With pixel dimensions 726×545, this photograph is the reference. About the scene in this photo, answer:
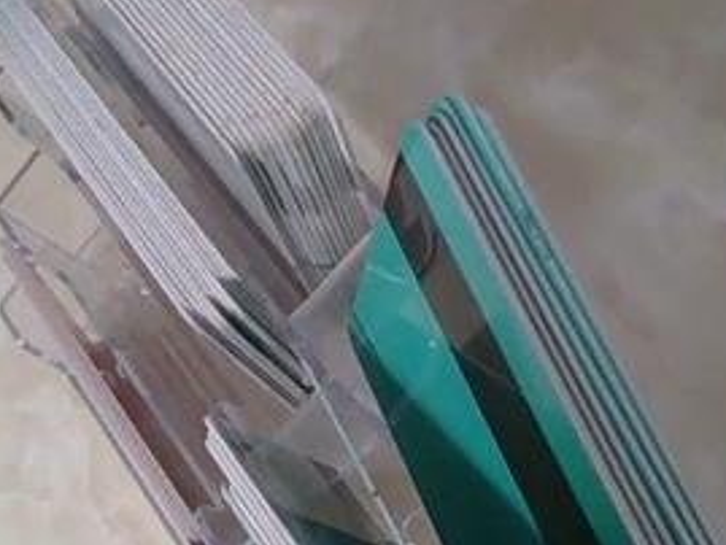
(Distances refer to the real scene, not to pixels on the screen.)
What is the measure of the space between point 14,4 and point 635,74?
128 millimetres

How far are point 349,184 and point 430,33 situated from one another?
0.131 meters

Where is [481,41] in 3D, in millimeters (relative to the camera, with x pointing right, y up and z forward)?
(29, 55, 253)

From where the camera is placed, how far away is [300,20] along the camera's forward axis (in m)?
0.279

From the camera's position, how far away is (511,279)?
0.105 m

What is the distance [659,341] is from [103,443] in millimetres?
144

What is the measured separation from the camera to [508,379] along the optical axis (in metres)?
0.105

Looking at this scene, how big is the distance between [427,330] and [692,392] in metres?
0.116

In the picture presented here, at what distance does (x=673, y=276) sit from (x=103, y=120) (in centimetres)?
11.9

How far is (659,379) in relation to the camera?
8.47 inches

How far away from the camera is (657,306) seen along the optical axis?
0.718 feet

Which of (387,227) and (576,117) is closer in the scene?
(387,227)

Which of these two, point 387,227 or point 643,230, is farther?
point 643,230

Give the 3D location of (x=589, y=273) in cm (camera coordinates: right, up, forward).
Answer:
(4.9, 0.0, 22.8)

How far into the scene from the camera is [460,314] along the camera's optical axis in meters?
0.109

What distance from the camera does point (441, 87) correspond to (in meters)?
0.255

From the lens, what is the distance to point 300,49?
277mm

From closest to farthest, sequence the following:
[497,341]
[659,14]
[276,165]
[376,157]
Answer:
[497,341] < [276,165] < [659,14] < [376,157]

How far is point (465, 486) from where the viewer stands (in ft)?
0.374

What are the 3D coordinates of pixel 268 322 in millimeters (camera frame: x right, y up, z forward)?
(-13, -7, 148)

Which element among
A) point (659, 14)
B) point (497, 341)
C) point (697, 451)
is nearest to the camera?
point (497, 341)
